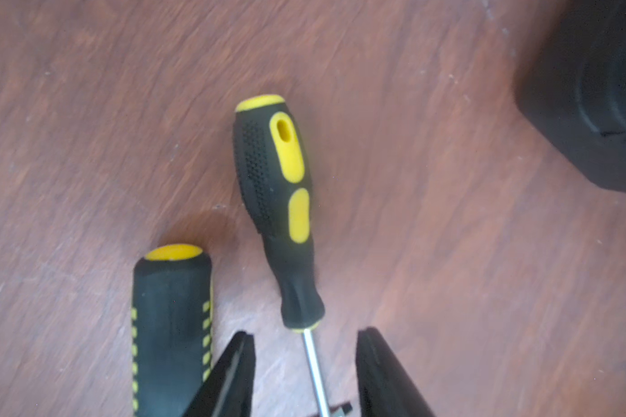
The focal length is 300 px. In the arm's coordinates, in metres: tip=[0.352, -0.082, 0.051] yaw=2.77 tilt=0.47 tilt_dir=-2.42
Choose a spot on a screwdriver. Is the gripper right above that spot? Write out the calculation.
Screwdriver: pixel (274, 179)
Spot straight below the gripper: (296, 303)
Offset right in the picture ≈ -0.008 m
Offset up in the picture ≈ 0.046 m
Picture right, in the arm's axes = (cos(yaw), sin(yaw)) = (cos(2.77), sin(2.77)) = (-0.932, 0.363)
Picture up, in the arm's axes = (-sin(yaw), cos(yaw)) = (-0.363, -0.932)
Move = offset right · picture right + offset up · picture up = -0.008 · (-0.932, 0.363) + 0.046 · (-0.363, -0.932) = (-0.009, -0.046) m
New position = tip + move = (0.352, -0.082) + (-0.009, -0.046) = (0.343, -0.128) m
Distance to move = √((-0.009)² + (-0.046)²) = 0.047 m
Lined up (within 0.02 m)? 0.047 ≥ 0.02, so no
